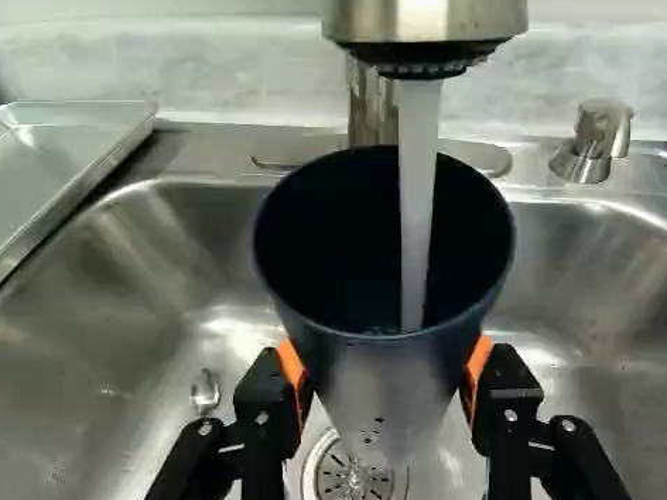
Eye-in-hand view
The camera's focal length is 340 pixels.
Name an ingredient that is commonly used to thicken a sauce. Cornstarch
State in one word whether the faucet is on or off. On
The shallow metal tray seen at (52, 165) is how far from the camera? Roughly is fine. Say it as you would aloud. Four hundred eighteen millimetres
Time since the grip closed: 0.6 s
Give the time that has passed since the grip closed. 0.6 seconds
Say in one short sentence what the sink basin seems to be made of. It seems to be made of stainless steel.
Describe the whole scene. A gripper with black fingers and orange pads holds a dark cup under a stream of water from a faucet. Below it is a metal sink with a drain and a small spoon-like object. A shallow metal tray rests at the left edge, and a pale backsplash runs behind the sink.
